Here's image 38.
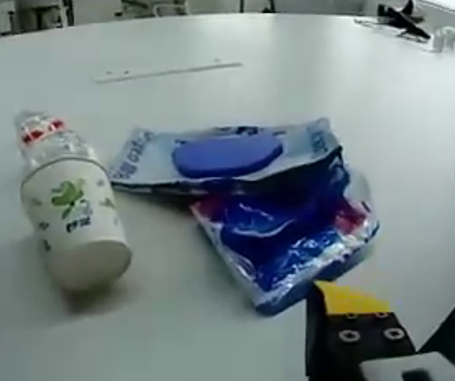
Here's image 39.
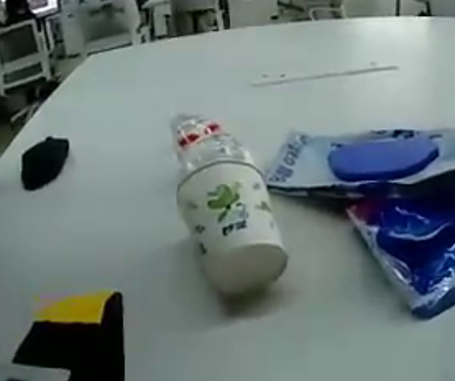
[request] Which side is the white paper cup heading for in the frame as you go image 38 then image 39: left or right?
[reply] Right.
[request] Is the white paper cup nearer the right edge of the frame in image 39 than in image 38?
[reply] Yes.
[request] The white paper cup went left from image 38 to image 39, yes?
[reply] No.
